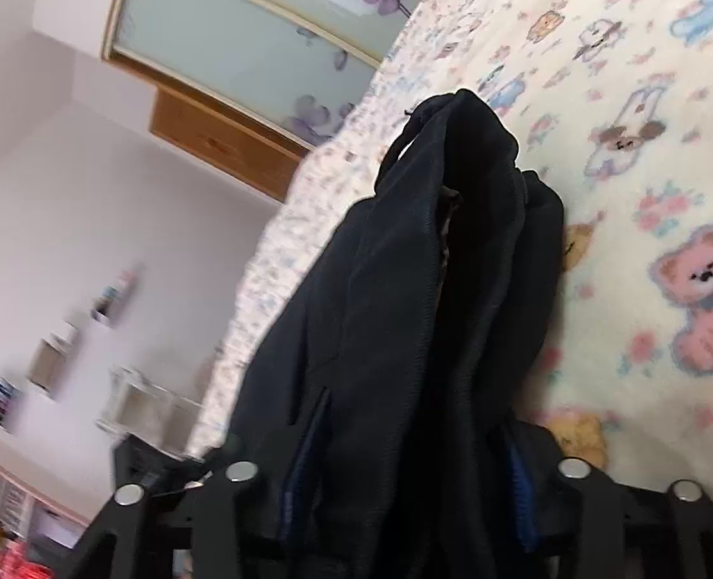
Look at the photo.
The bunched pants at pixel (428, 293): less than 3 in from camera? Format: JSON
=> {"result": false}
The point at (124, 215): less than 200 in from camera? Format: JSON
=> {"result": true}
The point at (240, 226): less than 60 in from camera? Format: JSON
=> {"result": false}
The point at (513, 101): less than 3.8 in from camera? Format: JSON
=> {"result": false}
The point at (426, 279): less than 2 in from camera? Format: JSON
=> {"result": false}
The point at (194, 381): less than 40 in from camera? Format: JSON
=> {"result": false}
